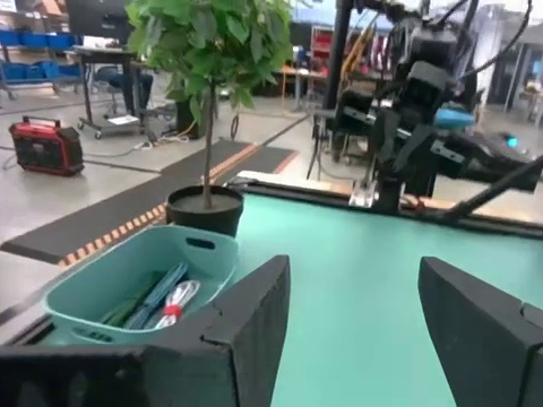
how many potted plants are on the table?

Just one

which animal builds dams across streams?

The beaver

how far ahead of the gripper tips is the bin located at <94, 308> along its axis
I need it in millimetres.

270

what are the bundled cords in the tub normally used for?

Connecting devices or carrying power

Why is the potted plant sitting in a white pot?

The plant's pot is black, not white.

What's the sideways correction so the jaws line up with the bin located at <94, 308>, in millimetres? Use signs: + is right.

-286

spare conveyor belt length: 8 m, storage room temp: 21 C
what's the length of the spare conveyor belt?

The spare conveyor belt is 8 m long.

